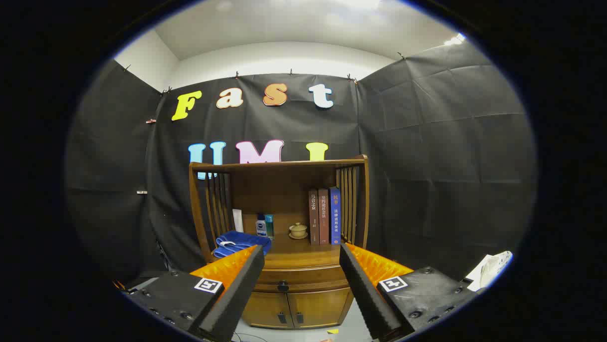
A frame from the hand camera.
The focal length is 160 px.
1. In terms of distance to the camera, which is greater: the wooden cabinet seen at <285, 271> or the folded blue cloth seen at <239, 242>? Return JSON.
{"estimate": "folded blue cloth"}
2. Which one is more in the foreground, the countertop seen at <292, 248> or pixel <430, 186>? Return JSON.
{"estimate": "countertop seen at <292, 248>"}
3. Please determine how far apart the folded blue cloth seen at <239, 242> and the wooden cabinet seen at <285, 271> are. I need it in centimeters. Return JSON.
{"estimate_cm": 20.9}
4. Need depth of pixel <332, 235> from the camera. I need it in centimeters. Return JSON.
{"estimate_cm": 60.5}
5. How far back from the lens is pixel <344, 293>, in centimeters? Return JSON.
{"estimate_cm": 39.6}
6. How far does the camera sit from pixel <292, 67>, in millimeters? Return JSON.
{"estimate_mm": 1410}
